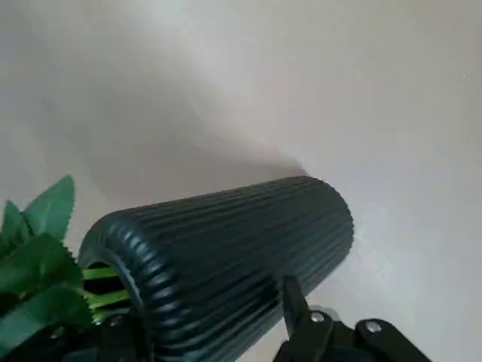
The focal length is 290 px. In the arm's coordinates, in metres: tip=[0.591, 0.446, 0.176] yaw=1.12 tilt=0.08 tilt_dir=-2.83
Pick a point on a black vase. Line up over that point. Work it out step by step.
Black vase: at (241, 256)
Spot straight below the gripper: (226, 284)
Offset right in the picture: about 0.010 m
Offset up in the picture: about 0.023 m
Picture right, in the arm's axes = (cos(yaw), sin(yaw)) = (cos(1.12), sin(1.12)) = (0.436, 0.900)
Picture up, in the arm's axes = (-sin(yaw), cos(yaw)) = (-0.900, 0.436)
Move = offset right * picture right + offset up * picture up = 0.010 * (0.436, 0.900) + 0.023 * (-0.900, 0.436) = (-0.016, 0.019) m
Goal = tip + move = (0.591, 0.446) + (-0.016, 0.019) = (0.575, 0.465) m
Distance to move = sqrt((-0.016)^2 + 0.019^2) = 0.025 m
Lined up to begin with (within 0.02 m)? 0.025 >= 0.02, so no
